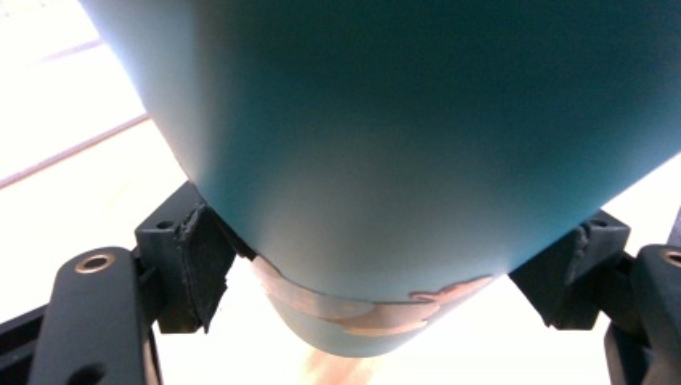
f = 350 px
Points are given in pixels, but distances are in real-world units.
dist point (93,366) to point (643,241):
28.2 cm.
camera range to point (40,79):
25.0 cm.
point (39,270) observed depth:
17.1 cm.
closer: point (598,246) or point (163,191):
Point (598,246).
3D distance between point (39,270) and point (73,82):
15.1 cm.
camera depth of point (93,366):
4.8 cm.
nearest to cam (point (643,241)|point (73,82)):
Point (643,241).
